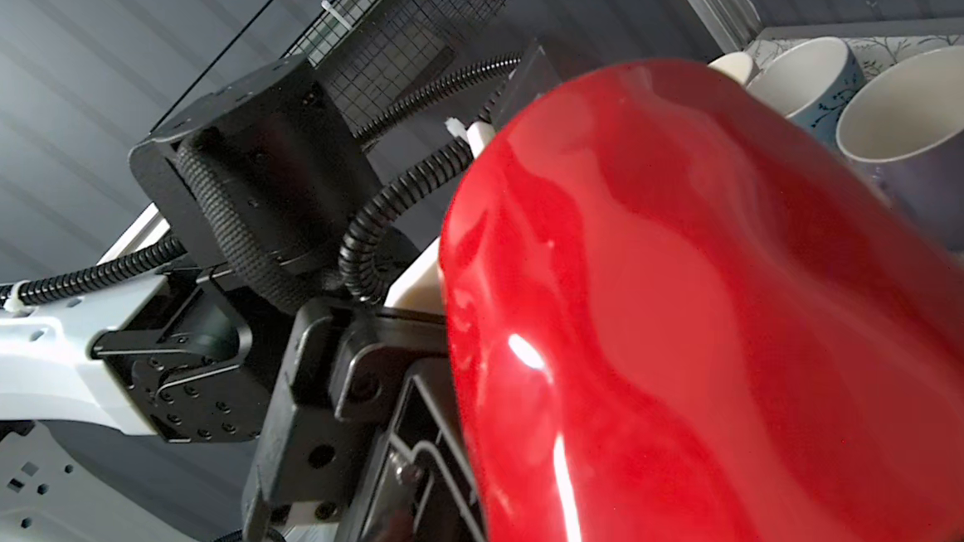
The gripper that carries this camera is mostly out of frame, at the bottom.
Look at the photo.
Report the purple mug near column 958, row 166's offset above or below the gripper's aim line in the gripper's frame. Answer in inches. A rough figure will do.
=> 1 inch down
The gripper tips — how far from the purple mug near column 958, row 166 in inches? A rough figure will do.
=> ~12 inches
